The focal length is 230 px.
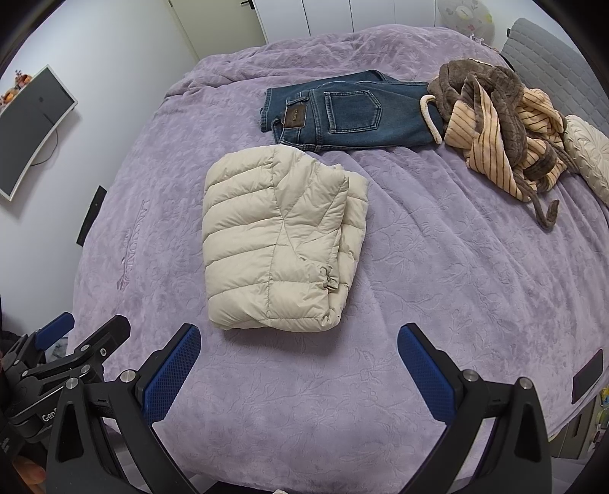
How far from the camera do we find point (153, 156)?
607mm

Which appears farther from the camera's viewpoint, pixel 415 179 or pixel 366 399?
pixel 415 179

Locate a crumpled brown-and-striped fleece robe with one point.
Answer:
[498,125]

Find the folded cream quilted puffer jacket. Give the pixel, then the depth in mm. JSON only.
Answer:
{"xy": [282, 243], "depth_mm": 286}

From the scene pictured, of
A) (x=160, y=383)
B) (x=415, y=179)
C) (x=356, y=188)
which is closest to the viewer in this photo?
(x=160, y=383)

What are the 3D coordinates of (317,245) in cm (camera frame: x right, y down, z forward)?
(2.3, -1.6, 28.4)

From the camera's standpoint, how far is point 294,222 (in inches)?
11.63

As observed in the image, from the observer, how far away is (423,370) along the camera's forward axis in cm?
7.7

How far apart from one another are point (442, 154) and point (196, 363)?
2.086ft

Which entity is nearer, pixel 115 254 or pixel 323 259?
pixel 323 259

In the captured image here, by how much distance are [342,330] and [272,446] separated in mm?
202

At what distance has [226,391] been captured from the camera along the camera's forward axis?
0.300 meters

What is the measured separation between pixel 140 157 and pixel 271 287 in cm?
75.2

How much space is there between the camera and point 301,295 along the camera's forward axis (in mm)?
259

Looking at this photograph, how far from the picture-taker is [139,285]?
0.421m

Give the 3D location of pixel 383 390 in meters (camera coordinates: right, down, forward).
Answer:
(0.113, 0.176, 0.260)

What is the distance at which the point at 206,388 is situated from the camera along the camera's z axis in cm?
32.2

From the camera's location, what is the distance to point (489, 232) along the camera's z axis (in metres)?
0.316

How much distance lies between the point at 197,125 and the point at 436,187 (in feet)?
2.306
